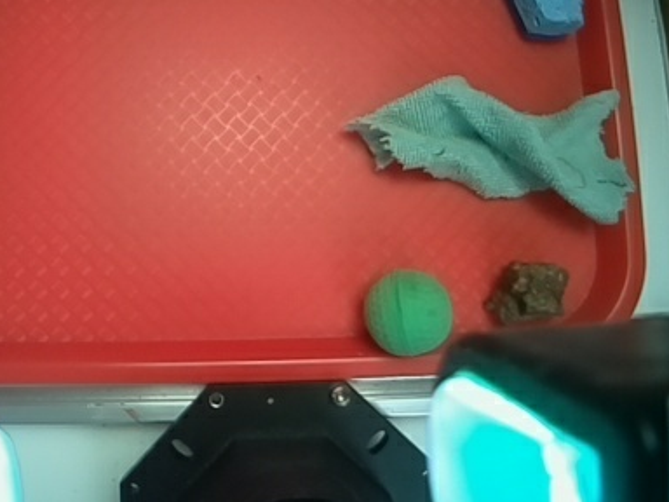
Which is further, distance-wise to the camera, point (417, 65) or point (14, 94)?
point (417, 65)

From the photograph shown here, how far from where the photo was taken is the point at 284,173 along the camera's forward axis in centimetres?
29.2

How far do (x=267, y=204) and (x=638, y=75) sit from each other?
0.735ft

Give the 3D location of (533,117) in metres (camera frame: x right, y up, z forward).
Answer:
(0.105, 0.070, 0.315)

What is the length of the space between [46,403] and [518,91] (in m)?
0.293

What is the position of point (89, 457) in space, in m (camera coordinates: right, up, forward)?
(-0.119, -0.103, 0.272)

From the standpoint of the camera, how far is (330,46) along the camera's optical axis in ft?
0.983

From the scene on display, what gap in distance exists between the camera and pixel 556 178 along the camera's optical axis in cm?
29.0

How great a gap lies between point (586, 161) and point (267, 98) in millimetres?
163

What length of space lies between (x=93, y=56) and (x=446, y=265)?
0.211 m

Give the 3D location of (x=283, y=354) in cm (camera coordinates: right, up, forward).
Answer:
(-2.4, -5.0, 28.1)

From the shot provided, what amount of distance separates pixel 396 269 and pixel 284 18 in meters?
0.143

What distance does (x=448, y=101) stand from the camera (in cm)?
29.1

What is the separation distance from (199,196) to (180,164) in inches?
0.74

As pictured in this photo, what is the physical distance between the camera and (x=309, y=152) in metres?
0.295

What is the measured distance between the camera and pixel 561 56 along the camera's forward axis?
32.5 cm

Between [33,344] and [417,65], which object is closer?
[33,344]

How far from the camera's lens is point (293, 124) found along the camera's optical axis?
0.294m

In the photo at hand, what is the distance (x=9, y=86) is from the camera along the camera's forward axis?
0.870 feet

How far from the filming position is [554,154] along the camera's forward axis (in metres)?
0.299
